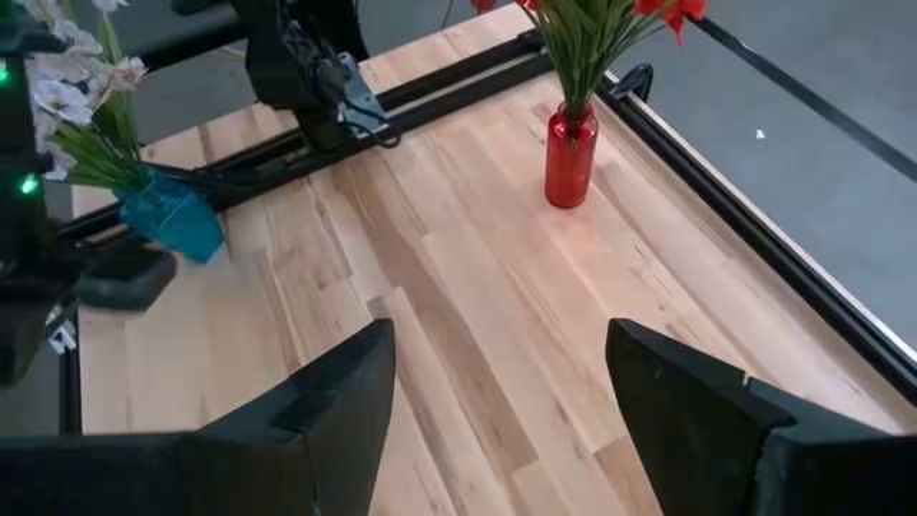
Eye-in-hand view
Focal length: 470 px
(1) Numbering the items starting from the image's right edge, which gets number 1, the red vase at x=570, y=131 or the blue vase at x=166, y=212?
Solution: the red vase
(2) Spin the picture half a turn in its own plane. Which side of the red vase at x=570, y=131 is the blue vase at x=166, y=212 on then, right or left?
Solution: right
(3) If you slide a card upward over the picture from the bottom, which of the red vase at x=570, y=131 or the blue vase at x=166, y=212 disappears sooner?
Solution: the blue vase
